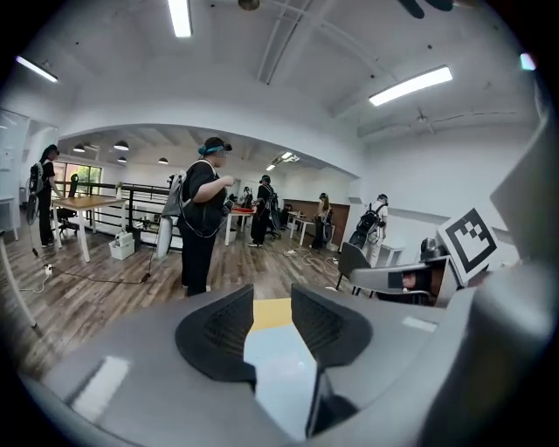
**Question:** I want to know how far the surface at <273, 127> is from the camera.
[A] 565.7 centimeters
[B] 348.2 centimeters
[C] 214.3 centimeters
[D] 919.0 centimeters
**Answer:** [C] 214.3 centimeters

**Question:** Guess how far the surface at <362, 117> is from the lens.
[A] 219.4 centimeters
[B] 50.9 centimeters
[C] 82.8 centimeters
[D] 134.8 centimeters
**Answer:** [A] 219.4 centimeters

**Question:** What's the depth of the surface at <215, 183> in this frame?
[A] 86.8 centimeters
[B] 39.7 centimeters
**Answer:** [A] 86.8 centimeters

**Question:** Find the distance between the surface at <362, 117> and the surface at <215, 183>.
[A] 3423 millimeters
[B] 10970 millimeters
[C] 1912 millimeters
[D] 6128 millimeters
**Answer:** [A] 3423 millimeters

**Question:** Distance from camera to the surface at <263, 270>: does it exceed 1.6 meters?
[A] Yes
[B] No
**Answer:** [A] Yes

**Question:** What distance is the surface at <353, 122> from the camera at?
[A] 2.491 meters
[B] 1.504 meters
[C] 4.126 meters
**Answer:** [A] 2.491 meters

